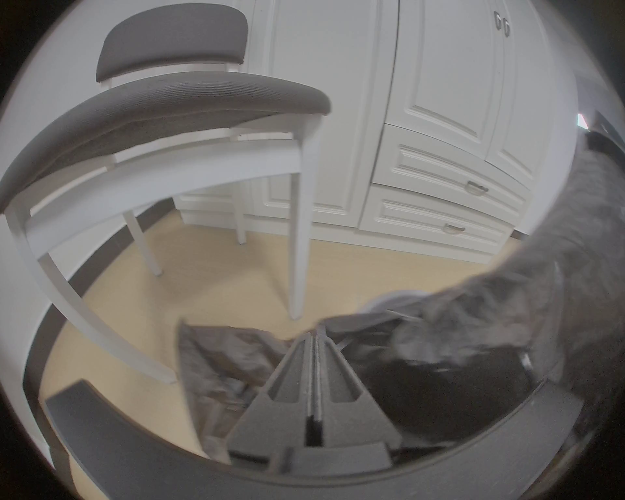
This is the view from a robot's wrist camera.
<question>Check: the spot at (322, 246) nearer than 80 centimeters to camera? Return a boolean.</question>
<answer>True</answer>
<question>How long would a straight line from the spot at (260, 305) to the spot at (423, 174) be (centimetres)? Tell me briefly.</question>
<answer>About 62.7 centimeters, straight-line.</answer>
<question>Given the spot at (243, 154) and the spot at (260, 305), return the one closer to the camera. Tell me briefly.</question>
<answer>The spot at (243, 154) sits closer.</answer>
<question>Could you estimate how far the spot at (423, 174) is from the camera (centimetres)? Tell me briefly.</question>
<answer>44.9 centimeters from the camera.</answer>
